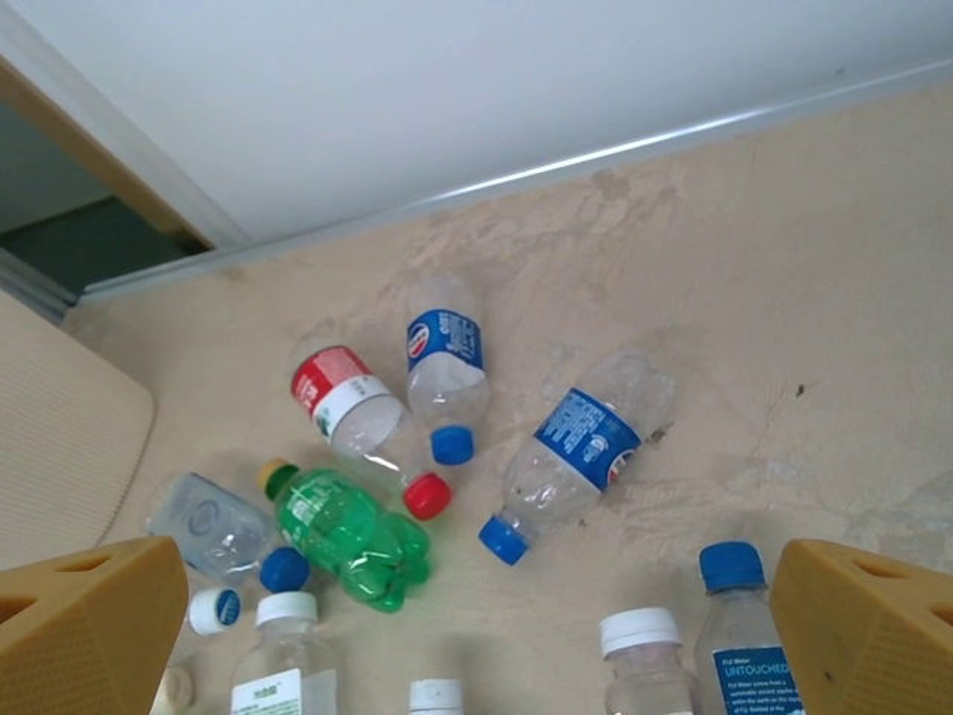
From the fingertips, how far forward (along the gripper axis) is the red-label bottle located at (359, 410)? I need it in inches. Just the number. Answer: 11.7
State whether the red-label bottle located at (359, 410) appears left or right of the gripper. Answer: left
